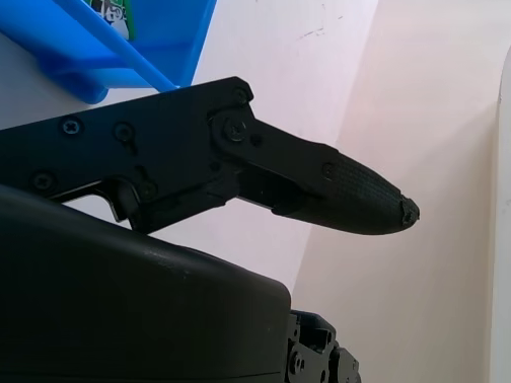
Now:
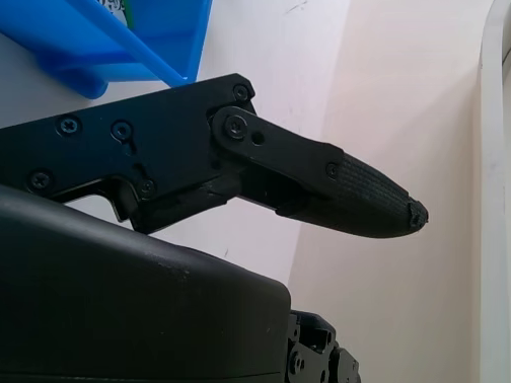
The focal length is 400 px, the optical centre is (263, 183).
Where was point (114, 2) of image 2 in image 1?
[116, 12]
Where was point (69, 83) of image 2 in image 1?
[68, 87]
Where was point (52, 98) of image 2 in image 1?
[50, 101]
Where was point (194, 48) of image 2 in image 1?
[190, 58]
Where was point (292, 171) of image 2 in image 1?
moved
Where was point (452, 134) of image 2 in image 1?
[469, 168]
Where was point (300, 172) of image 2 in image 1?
moved
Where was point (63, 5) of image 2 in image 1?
[55, 6]
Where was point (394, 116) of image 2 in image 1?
[410, 146]
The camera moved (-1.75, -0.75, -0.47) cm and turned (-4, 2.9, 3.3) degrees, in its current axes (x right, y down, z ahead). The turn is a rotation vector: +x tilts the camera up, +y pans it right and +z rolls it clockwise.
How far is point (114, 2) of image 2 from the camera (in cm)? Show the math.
Same point in image 1: (116, 12)
Lens distortion: small
With the camera's turn undone = (116, 12) rotated by (4, -2.9, -3.3) degrees = (76, -16)
Parallax in x = 76 - 114 = -38 px
Pixels from centre = 76 - 263 = -187 px
Depth = (focal length × move right - pixels from centre × move ahead) / parallax = (400 × (-1.75) - (-187) × (-0.47)) / (-38) = (-700 - 87.89) / (-38) = -787.89 / (-38) = 20.7 cm
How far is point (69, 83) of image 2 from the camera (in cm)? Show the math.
Same point in image 1: (68, 87)
Lens distortion: small
With the camera's turn undone = (68, 87) rotated by (4, -2.9, -3.3) degrees = (32, 66)
Parallax in x = 32 - 69 = -37 px
Pixels from centre = 32 - 263 = -231 px
Depth = (focal length × move right - pixels from centre × move ahead) / parallax = (400 × (-1.75) - (-231) × (-0.47)) / (-37) = (-700 - 108.57) / (-37) = -808.57 / (-37) = 21.9 cm
